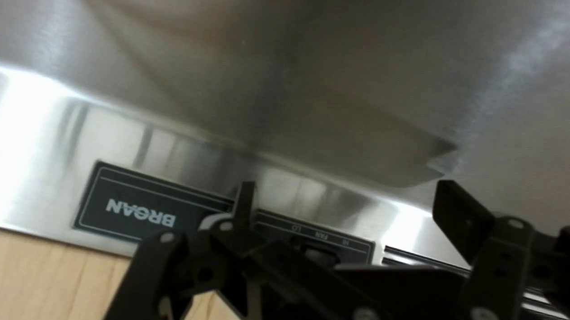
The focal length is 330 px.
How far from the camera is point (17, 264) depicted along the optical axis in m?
0.137

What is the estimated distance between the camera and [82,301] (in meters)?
0.142

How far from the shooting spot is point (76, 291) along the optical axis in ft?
0.465

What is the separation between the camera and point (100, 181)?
0.482 ft

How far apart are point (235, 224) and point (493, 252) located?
8.1cm

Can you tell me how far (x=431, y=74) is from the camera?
0.103 meters

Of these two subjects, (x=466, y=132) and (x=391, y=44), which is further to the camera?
(x=466, y=132)

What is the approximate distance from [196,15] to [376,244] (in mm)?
145

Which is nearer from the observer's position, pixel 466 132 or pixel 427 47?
pixel 427 47

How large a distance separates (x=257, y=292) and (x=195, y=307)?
74mm

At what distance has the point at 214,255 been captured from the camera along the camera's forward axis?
0.113 metres

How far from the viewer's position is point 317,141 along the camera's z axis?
0.150m

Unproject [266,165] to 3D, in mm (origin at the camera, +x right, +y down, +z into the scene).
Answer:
(-9, 3, 168)

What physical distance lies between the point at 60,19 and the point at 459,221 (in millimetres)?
168

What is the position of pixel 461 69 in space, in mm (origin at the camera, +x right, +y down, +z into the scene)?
(53, -27, 99)

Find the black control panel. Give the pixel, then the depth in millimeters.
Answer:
[139, 210], 150 millimeters

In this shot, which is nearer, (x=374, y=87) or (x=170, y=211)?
(x=374, y=87)

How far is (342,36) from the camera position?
9.7 centimetres

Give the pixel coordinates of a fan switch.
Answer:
[320,256]
